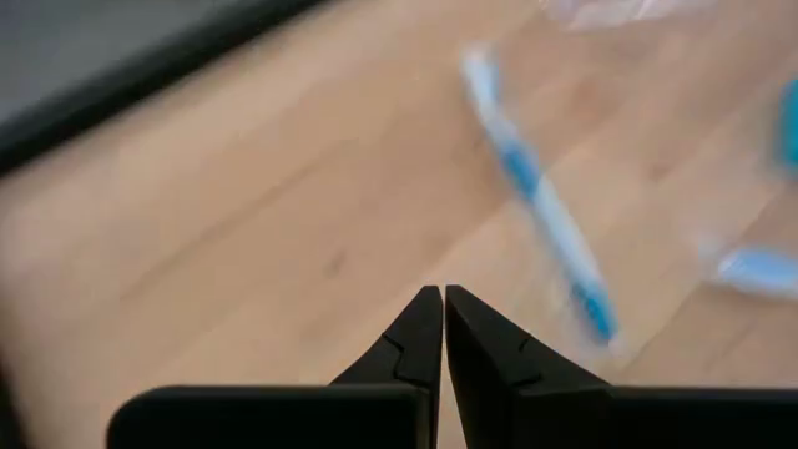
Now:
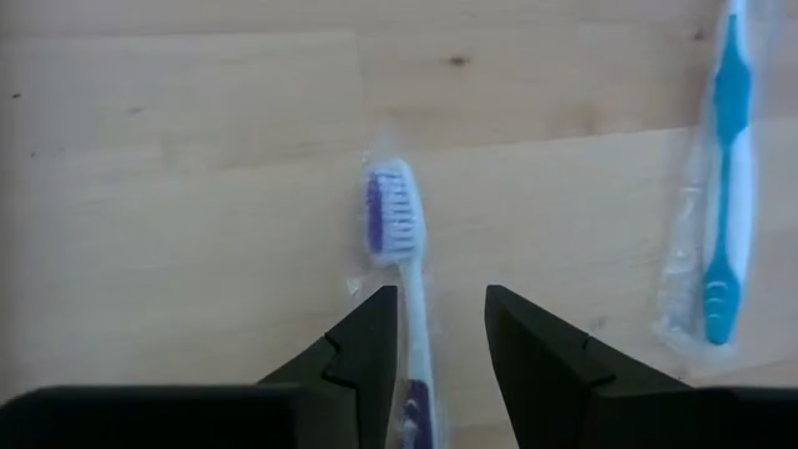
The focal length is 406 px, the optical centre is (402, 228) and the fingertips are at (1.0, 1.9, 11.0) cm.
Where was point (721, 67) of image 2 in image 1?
[506, 152]
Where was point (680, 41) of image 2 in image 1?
[462, 156]
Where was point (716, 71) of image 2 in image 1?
[501, 157]
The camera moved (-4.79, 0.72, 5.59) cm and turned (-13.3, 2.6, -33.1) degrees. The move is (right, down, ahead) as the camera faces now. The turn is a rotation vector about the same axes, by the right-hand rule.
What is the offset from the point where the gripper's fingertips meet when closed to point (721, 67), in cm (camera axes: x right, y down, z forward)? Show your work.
Same point in image 1: (506, 152)
Lens distortion: small
Corrected for the turn = (506, 152) rotated by (13.3, -2.6, 33.1) degrees = (545, 125)
Shift in x = 545 − 721 = -176 px
Pixels from centre = 545 − 402 = 143 px
Depth = (focal length × move right − pixels from centre × move ahead) ÷ shift = (406 × (-4.79) − 143 × 5.59) ÷ (-176) = (-1944.74 − 799.37) ÷ (-176) = -2744.11 ÷ (-176) = 15.6 cm
Right of the camera ≈ 12.5 cm
Down from the camera ≈ -6.3 cm
From the fingertips = (right, down, depth) − fingertips = (12.5, -6.3, 15.6) − (1.0, 1.9, 11.0) = (11.5, -8.2, 4.6) cm
Is that point where the fingertips would close? no
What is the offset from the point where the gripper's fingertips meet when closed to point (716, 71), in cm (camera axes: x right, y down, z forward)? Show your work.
Same point in image 1: (501, 157)
Lens distortion: small
Corrected for the turn = (501, 157) rotated by (13.3, -2.6, 33.1) degrees = (538, 126)
Shift in x = 538 − 716 = -178 px
Pixels from centre = 538 − 402 = 136 px
Depth = (focal length × move right − pixels from centre × move ahead) ÷ shift = (406 × (-4.79) − 136 × 5.59) ÷ (-178) = (-1944.74 − 760.24) ÷ (-178) = -2704.98 ÷ (-178) = 15.2 cm
Right of the camera ≈ 12.0 cm
Down from the camera ≈ -6.0 cm
From the fingertips = (right, down, depth) − fingertips = (12.0, -6.0, 15.2) − (1.0, 1.9, 11.0) = (11.0, -7.9, 4.2) cm
Is that point where the fingertips would close? no
